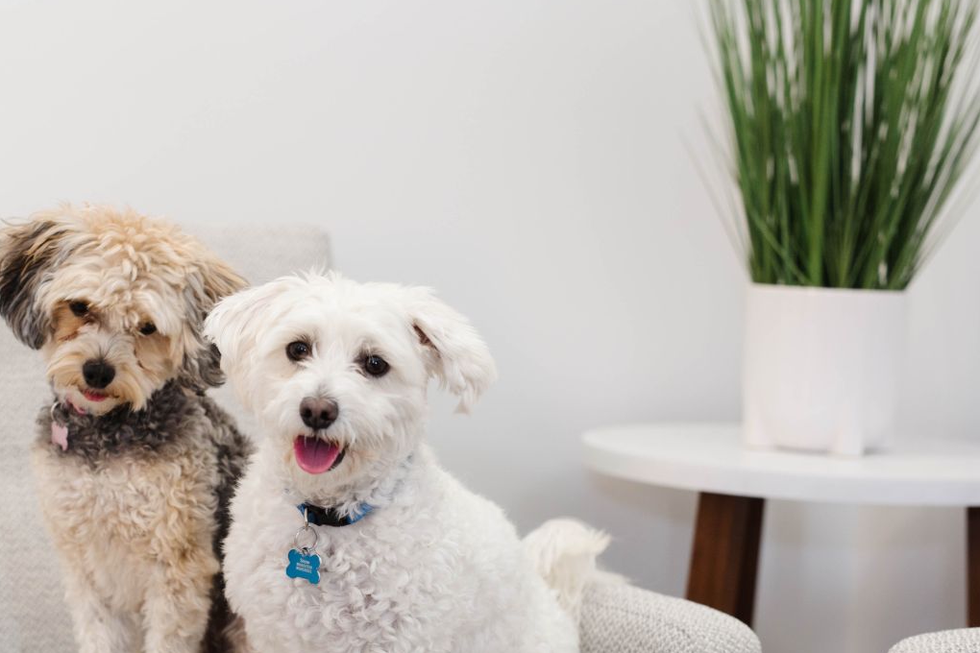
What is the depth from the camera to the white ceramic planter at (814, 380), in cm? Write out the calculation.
Opposite edges: (824, 288), (824, 452)
Actual size across the line of sight ≈ 24.9 cm
Apparent size = 452 - 288 = 164 px
Focal length ≈ 1340 px
Distance = focal length * actual size / apparent size = 1340 * 24.9 / 164 = 203.5 cm
